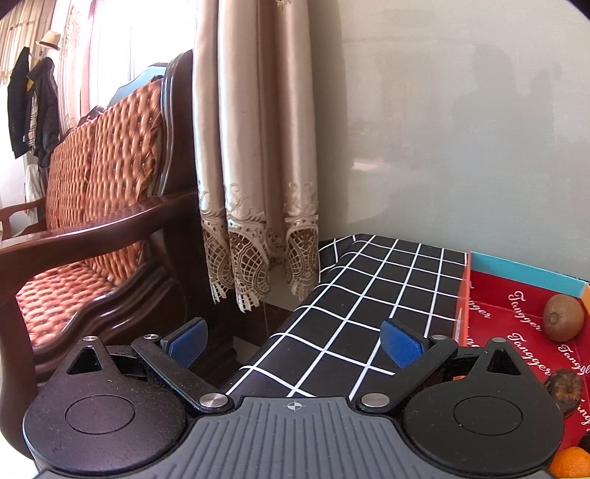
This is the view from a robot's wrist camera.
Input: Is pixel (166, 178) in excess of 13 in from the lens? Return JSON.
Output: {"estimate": true}
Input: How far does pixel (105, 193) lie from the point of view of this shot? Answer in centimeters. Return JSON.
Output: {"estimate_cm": 62}
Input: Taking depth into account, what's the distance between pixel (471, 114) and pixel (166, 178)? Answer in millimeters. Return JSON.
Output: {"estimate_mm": 575}
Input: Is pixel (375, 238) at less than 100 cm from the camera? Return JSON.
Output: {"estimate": true}
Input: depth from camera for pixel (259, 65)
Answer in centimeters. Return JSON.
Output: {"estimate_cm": 37}
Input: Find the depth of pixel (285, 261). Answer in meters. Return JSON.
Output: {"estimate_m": 0.54}
